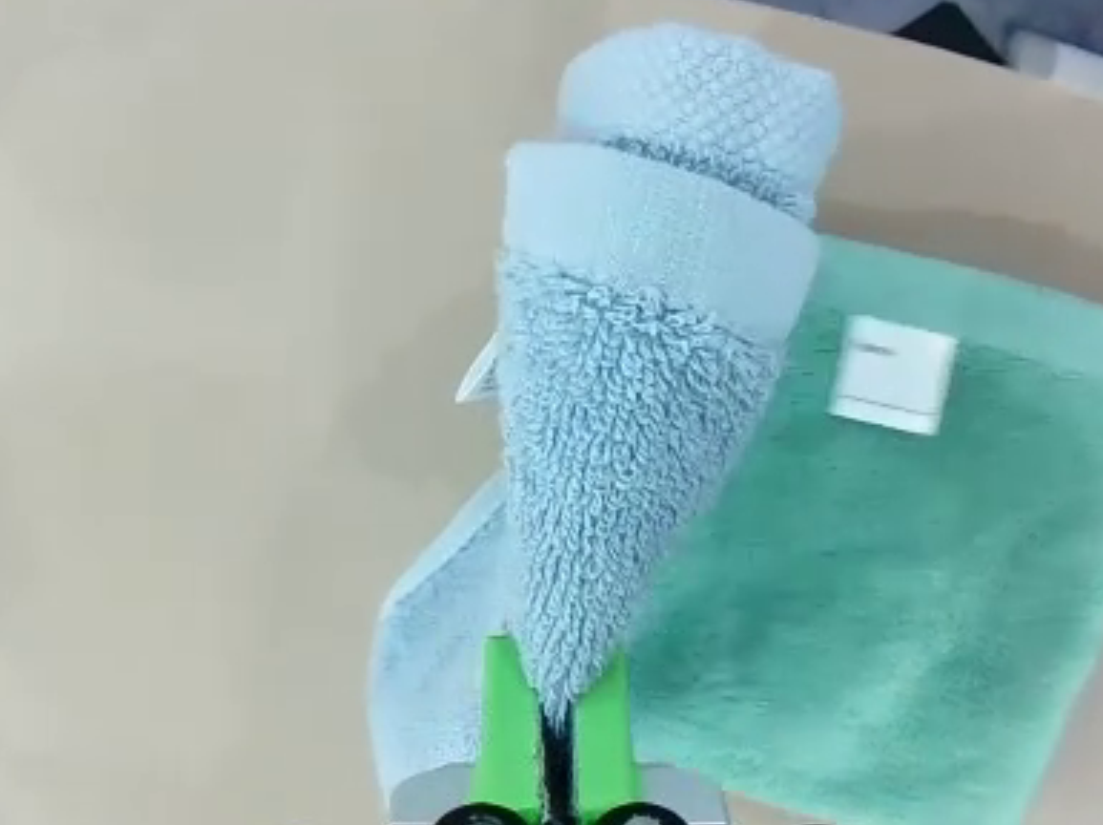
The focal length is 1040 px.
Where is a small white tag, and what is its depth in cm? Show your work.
Pixel: (895, 365)
Opposite edges: (881, 426), (903, 328)
Size in the image = √((903 - 881)² + (426 - 328)²) = 100 px
Physical size ≈ 3.0 cm
Depth = focal length · physical size / size in the image = 1040 · 3.0 / 100 = 31.2 cm
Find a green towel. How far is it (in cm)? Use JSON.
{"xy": [869, 640], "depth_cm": 31.0}
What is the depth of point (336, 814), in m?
0.407
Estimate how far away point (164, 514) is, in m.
0.408
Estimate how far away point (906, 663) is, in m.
0.307
